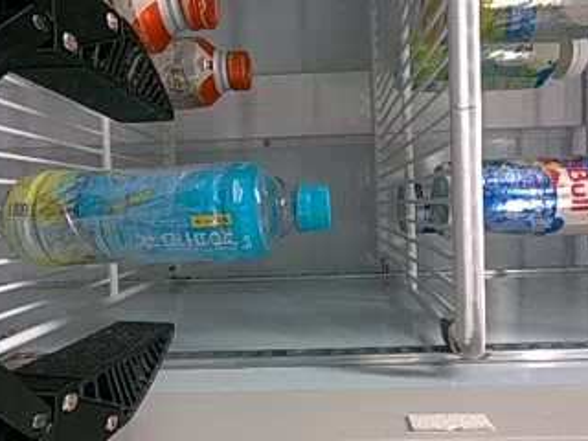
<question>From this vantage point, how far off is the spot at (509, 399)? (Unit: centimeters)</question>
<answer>Around 18.6 centimeters.</answer>
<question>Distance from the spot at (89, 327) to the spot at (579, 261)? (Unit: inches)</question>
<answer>They're about 23.1 inches apart.</answer>
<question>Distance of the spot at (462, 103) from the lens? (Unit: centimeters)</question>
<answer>Its depth is about 19.9 centimeters.</answer>
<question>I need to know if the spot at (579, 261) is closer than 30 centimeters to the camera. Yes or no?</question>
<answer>no</answer>
